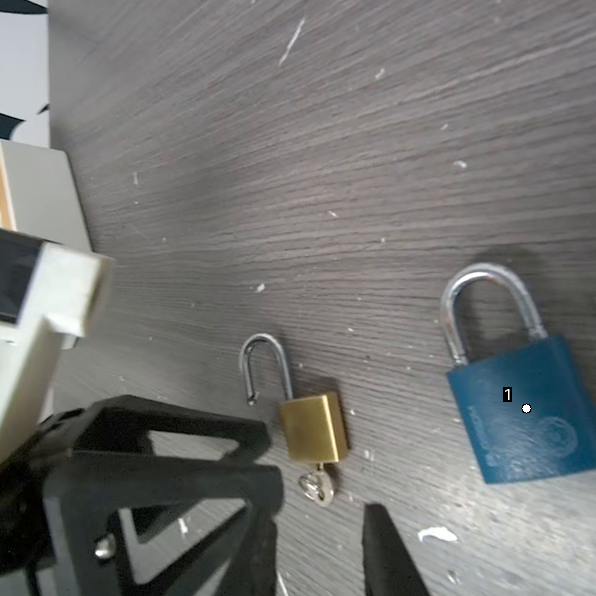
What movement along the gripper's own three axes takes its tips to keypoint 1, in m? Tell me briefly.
Approximately 0.060 meters to the right, 0.004 meters up and 0.031 meters forward.
